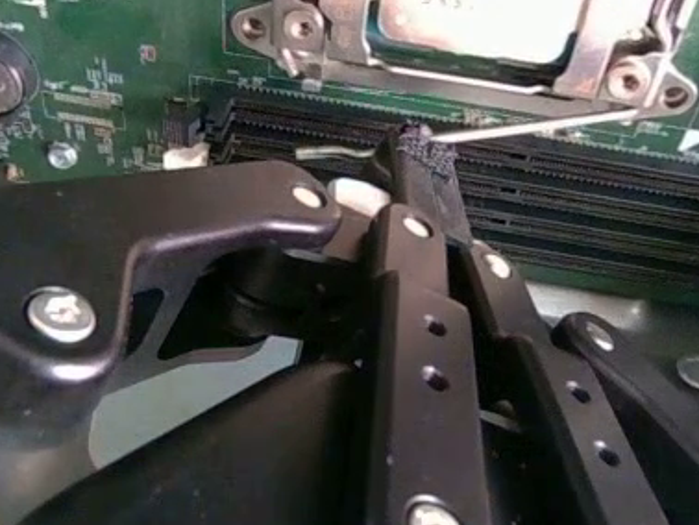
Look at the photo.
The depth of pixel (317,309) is 0.115 metres.
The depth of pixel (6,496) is 0.065 metres.
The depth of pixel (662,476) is 0.101 metres.
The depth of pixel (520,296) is 0.124 metres.
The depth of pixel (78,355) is 0.069 metres.
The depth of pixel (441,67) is 0.156 metres.
